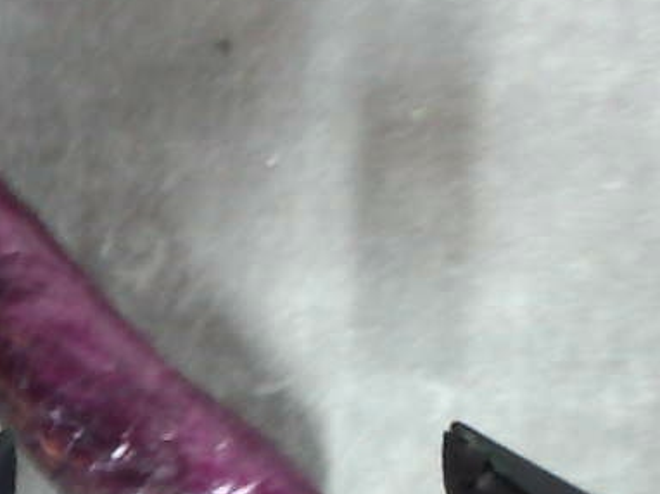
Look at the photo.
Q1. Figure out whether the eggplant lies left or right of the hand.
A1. Confirmed: left.

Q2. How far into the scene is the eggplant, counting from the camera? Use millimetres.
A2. Its depth is about 149 millimeters.

